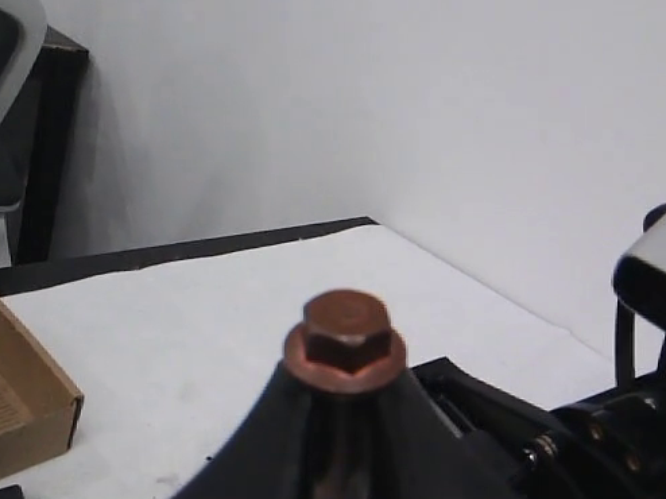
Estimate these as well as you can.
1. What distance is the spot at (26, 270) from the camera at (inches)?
22.7 in
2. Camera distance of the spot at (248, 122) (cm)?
106.5 cm
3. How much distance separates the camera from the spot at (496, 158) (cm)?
79.3 cm
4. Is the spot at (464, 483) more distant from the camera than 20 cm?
no
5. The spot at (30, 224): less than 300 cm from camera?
yes
